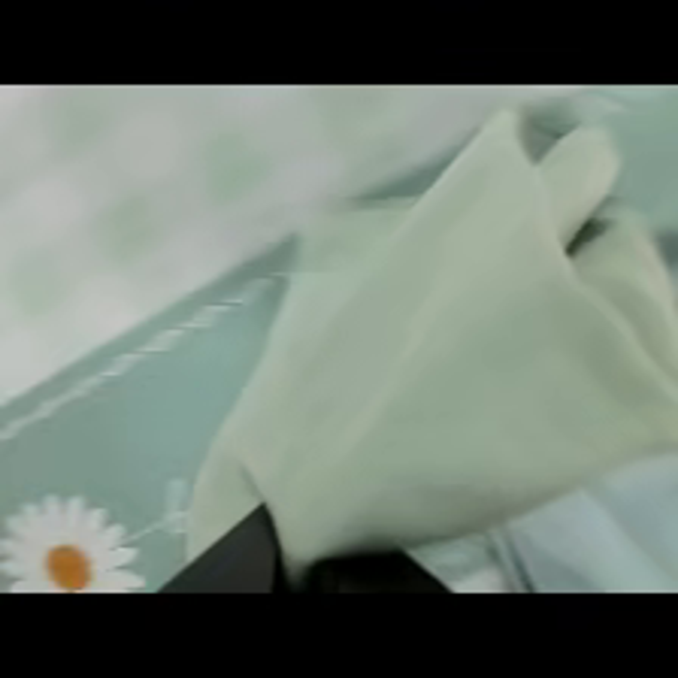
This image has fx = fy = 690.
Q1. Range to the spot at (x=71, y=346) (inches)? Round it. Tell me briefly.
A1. Close to 20 inches.

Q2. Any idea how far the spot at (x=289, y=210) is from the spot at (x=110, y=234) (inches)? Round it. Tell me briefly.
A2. About 5 inches apart.

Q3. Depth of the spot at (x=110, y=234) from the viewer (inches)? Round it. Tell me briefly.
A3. Estimated at 19 inches.

